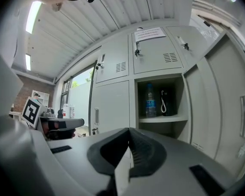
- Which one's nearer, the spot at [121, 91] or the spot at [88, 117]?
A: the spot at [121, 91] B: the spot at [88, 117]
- A
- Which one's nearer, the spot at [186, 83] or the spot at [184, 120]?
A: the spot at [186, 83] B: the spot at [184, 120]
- A
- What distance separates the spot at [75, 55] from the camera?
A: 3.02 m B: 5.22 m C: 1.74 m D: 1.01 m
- C
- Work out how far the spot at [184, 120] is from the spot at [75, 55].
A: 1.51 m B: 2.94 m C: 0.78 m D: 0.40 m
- B
